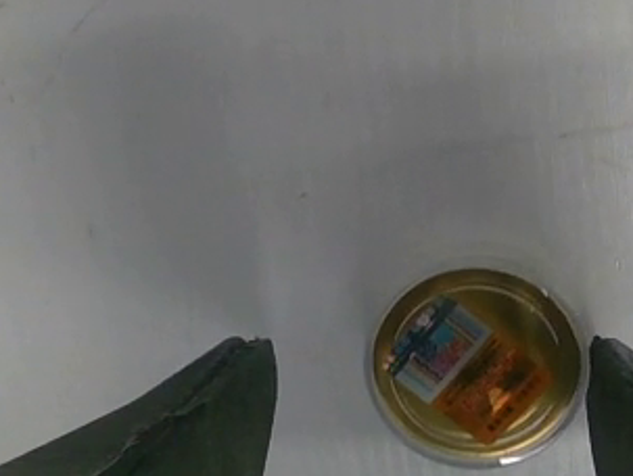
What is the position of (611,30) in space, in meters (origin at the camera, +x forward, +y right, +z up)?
(0.134, 0.050, 0.035)

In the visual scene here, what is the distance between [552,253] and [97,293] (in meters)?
0.087

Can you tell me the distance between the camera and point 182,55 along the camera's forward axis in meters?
0.150

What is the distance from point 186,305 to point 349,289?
0.032 m

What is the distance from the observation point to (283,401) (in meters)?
0.163

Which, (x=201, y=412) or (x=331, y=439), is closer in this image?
(x=201, y=412)

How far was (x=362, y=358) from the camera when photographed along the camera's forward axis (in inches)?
6.19

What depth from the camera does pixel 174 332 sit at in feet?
0.537

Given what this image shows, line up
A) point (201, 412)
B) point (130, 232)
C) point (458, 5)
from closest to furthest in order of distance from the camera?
point (201, 412), point (458, 5), point (130, 232)

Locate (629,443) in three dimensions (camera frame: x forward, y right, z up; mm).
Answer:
(107, 43, -28)

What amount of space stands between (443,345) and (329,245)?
0.096ft

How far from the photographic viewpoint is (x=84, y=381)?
0.558 feet

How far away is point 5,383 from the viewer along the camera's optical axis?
0.174 meters

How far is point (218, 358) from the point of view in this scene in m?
0.131

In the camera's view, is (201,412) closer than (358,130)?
Yes

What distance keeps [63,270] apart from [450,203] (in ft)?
0.248

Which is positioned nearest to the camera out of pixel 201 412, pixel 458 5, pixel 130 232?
pixel 201 412

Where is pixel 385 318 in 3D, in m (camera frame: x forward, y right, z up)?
(0.143, 0.012, -0.014)

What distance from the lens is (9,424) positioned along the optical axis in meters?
0.176

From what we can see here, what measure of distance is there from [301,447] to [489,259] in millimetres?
54

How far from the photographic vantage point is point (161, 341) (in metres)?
0.165

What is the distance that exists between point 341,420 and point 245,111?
0.062 metres

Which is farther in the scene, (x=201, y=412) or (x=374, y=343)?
(x=374, y=343)
